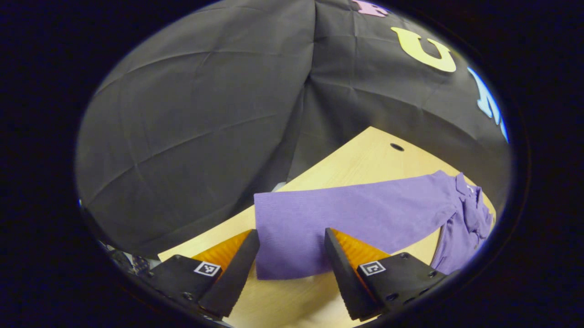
### What's the camera's distance to point (191, 147)?
A: 113 mm
B: 227 mm
C: 456 mm
D: 918 mm
C

### Is it the case that point (182, 124) is closer to the camera than point (366, 210)?
A: Yes
B: No
B

### Does point (351, 228) sit beyond the 300 mm mark from the camera?
A: Yes
B: No
B

